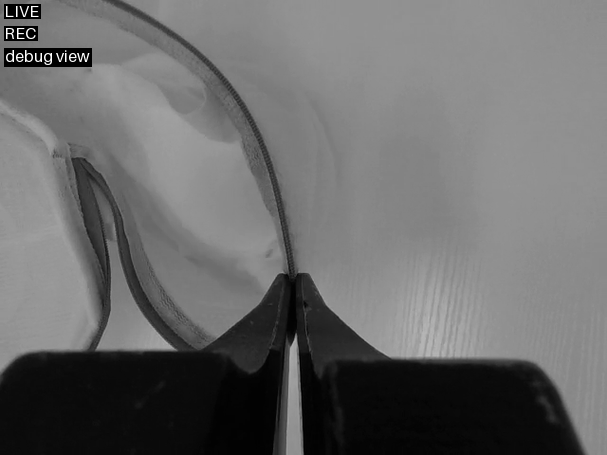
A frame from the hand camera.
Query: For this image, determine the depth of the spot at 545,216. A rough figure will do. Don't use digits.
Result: twenty-six centimetres
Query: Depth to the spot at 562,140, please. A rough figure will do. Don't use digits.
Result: twenty-six centimetres
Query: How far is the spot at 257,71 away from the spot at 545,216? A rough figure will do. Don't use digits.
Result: twenty-four centimetres
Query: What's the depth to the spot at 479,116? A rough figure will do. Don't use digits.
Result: twenty-seven centimetres
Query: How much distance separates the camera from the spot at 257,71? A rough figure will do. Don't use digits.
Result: twenty-nine centimetres
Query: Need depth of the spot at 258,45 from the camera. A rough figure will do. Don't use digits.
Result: twenty-nine centimetres
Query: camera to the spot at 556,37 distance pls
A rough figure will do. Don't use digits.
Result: twenty-seven centimetres
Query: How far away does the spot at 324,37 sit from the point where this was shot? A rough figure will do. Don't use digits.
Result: twenty-nine centimetres
